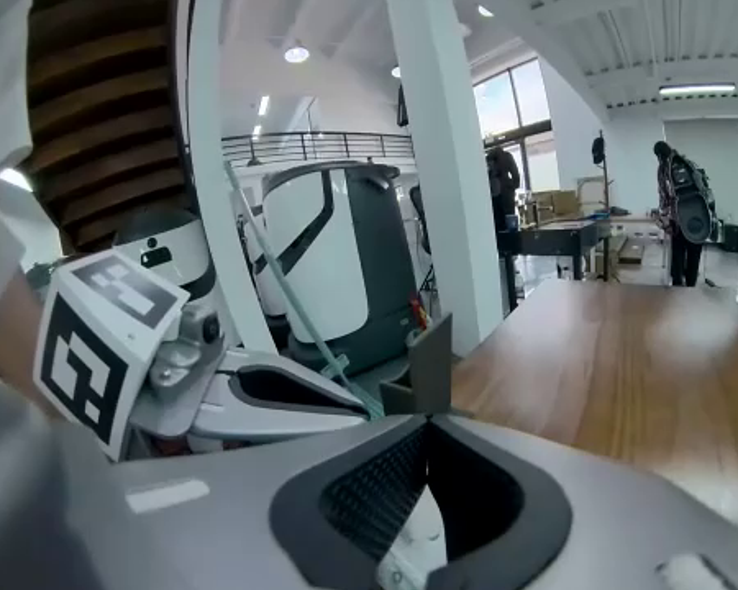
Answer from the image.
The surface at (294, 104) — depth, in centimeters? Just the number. 543.7
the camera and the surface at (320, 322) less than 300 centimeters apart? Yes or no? Yes
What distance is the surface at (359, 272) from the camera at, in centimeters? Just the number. 118.5
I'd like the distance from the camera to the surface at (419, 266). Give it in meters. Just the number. 2.896
